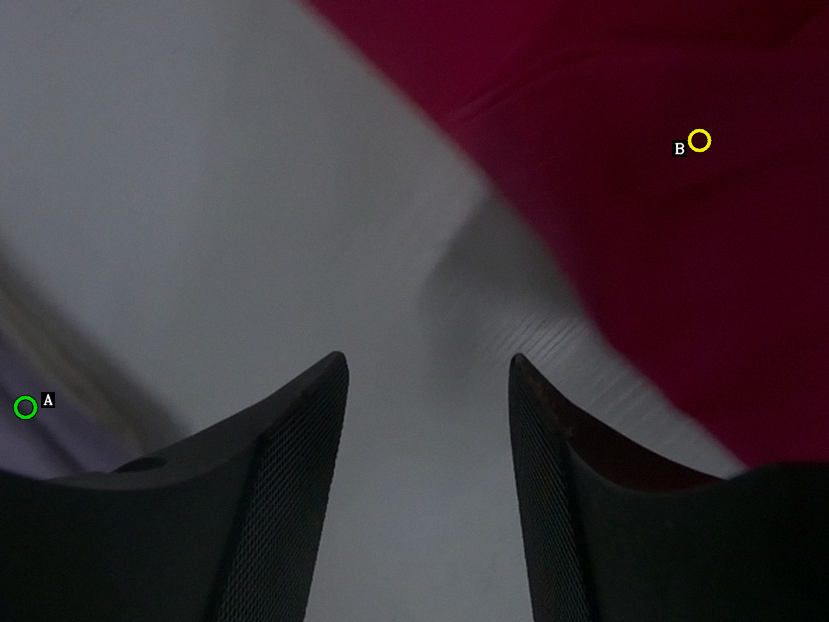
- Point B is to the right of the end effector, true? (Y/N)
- Y.
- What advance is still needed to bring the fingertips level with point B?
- Around 34 millimetres.
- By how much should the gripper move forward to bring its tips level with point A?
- Around 36 millimetres.
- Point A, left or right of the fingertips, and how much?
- Left 186 millimetres.
